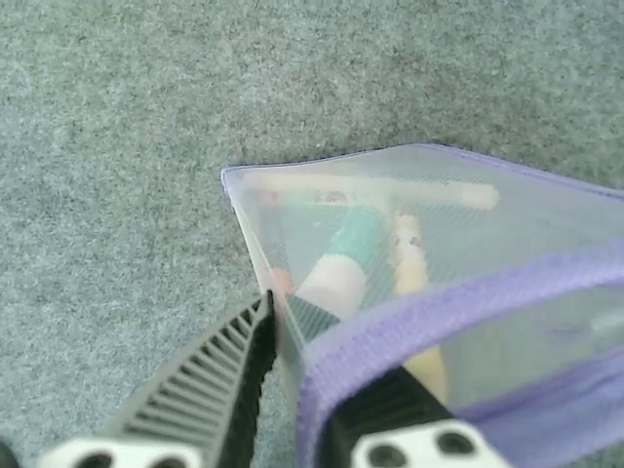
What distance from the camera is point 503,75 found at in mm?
279

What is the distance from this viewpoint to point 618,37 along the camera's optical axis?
0.910ft

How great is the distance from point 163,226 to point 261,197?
2.68 inches

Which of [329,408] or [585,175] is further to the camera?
[585,175]

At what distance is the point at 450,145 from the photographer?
10.98 inches

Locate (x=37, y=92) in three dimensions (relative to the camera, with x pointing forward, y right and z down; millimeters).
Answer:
(254, -152, -78)

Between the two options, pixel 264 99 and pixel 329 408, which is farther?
pixel 264 99

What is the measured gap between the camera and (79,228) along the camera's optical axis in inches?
10.09

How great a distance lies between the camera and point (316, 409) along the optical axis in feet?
0.29

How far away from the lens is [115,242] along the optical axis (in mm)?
258

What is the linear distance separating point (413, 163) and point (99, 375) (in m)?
0.22

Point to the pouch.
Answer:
(429, 224)

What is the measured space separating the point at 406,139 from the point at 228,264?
0.13m

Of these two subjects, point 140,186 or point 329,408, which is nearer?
point 329,408

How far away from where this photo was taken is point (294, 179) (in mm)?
247

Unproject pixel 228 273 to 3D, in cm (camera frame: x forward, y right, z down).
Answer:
(26.4, -4.5, 2.6)

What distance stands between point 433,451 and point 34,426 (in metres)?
0.27

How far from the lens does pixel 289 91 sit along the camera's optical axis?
26.9 centimetres
